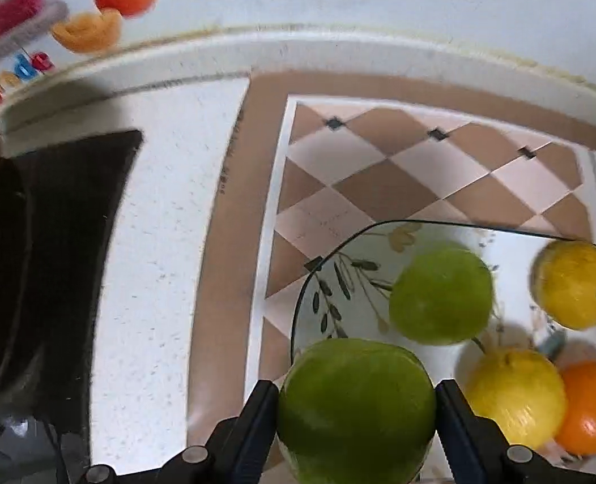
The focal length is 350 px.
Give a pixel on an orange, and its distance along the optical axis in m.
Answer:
(595, 407), 0.127 m

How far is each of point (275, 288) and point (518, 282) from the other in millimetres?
167

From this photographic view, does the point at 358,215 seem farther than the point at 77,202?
No

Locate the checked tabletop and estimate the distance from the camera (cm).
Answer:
(380, 176), 24.8 cm

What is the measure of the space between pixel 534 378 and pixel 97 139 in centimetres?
39.4

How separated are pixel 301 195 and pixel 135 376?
17.7cm

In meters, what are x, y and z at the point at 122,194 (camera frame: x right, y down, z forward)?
(-0.151, -0.045, 0.270)

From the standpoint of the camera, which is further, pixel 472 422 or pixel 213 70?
pixel 213 70

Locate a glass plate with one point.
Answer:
(335, 273)

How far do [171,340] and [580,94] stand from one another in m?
0.405

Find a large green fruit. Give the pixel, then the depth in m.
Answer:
(356, 420), 0.084 m

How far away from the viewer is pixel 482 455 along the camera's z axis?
60 mm

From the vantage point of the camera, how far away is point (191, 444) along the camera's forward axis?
199 mm

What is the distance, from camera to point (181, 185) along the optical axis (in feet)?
0.866

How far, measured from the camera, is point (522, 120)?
0.257 metres

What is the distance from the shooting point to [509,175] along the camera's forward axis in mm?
240

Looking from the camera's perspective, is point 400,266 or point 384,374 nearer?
point 384,374

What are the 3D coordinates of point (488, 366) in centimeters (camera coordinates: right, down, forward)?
(10.0, 6.4, 15.4)

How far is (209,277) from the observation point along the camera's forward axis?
0.772ft

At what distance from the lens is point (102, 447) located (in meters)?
0.203

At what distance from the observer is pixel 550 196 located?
0.757 feet
